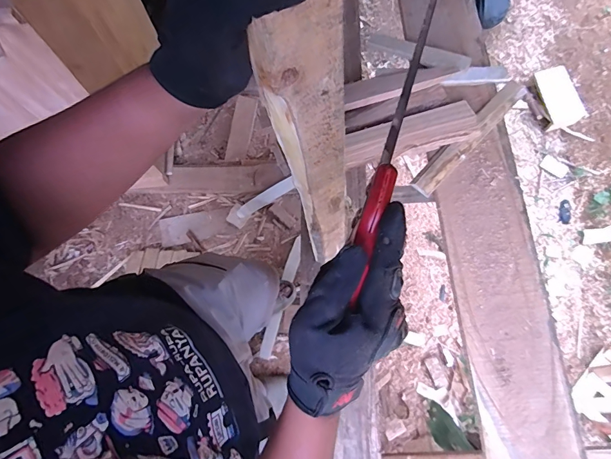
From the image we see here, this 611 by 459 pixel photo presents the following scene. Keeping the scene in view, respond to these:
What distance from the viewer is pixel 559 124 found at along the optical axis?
2.10 m

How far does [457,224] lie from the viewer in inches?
32.06

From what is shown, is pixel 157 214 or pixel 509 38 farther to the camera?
pixel 509 38

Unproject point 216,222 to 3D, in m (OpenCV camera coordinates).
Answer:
(-0.368, -0.028, 1.529)

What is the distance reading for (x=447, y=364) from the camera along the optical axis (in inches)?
63.52

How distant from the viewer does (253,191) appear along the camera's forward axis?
153.3 centimetres

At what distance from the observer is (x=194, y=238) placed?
1.51 meters

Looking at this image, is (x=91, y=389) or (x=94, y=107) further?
(x=94, y=107)

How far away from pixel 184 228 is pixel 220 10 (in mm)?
1391

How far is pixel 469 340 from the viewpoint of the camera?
0.75 metres

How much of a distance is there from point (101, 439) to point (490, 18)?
2.35 m

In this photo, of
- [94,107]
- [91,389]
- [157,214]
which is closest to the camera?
[91,389]

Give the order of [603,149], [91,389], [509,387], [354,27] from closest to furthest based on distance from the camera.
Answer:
[91,389]
[509,387]
[354,27]
[603,149]

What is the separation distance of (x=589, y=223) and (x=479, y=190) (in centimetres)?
169.4

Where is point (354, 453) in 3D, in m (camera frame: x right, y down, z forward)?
(0.092, 0.422, 0.699)

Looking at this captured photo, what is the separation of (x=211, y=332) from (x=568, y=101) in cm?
244.1

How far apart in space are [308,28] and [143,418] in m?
0.32

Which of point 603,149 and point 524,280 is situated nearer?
point 524,280

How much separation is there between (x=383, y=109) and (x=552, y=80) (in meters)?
1.83

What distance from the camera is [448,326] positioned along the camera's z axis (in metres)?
1.69

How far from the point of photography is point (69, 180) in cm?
31.9

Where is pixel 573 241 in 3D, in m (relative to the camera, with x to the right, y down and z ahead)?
(1.482, 0.066, 2.052)

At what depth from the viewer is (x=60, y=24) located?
0.94m
